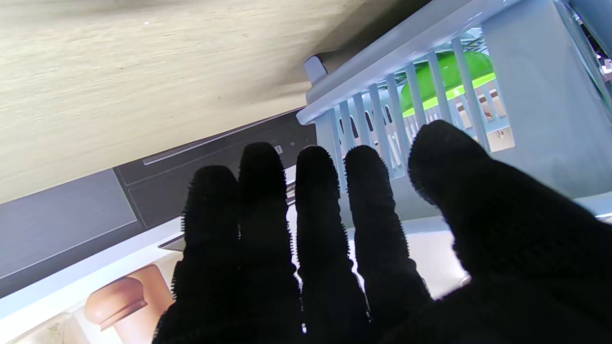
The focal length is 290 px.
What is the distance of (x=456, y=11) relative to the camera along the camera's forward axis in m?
0.19

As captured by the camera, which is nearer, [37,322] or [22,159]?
[22,159]

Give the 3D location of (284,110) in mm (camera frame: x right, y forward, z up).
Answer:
(-38, 530, 113)

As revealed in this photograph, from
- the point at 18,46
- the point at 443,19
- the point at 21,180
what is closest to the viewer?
the point at 18,46

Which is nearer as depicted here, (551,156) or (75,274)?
(551,156)

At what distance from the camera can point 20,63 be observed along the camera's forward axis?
0.16 metres

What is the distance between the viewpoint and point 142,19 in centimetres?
16.8

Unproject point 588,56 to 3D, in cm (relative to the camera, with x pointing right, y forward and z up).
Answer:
(17.8, 17.1, 7.3)

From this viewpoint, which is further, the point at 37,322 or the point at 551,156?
the point at 37,322

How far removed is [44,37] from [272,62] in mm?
186

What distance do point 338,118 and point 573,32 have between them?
18.9 cm

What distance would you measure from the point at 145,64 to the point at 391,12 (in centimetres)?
23.4

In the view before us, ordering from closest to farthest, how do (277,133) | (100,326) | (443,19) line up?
1. (443,19)
2. (100,326)
3. (277,133)

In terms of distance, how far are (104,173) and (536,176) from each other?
0.55 meters

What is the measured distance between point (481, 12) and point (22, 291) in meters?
0.61

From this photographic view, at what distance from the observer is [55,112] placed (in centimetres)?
22.8

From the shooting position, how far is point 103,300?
43.6 centimetres

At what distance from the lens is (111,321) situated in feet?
1.42

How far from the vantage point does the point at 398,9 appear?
289 mm

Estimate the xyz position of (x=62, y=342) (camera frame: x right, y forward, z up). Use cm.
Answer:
(-33.4, 39.8, -23.3)

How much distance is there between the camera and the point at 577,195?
0.494ft

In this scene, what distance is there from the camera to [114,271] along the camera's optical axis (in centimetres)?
45.8

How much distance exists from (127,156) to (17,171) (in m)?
0.12
